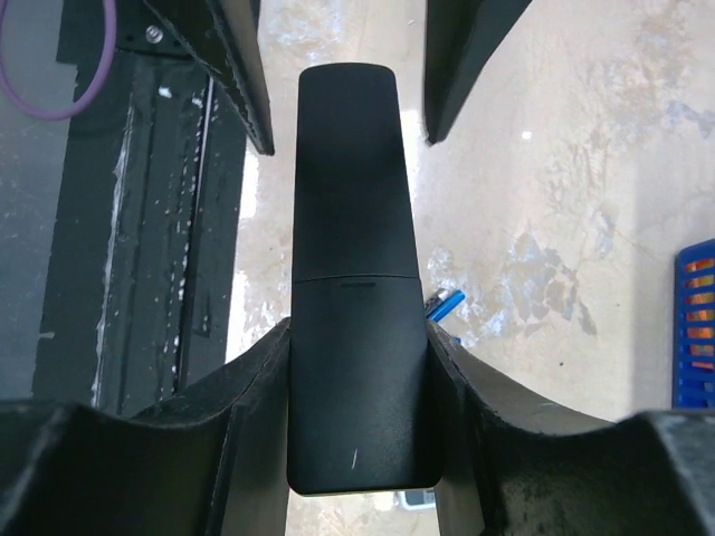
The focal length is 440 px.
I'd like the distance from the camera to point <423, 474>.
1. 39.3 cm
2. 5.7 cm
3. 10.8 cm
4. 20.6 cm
3.
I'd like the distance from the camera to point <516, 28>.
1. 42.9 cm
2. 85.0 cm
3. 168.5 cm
1.
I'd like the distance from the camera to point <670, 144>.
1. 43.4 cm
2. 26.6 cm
1.
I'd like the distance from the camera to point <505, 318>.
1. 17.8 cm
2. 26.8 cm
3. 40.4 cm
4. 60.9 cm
3.
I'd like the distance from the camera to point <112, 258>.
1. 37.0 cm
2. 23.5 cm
1.
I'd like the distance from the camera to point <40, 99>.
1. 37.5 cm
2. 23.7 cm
1.
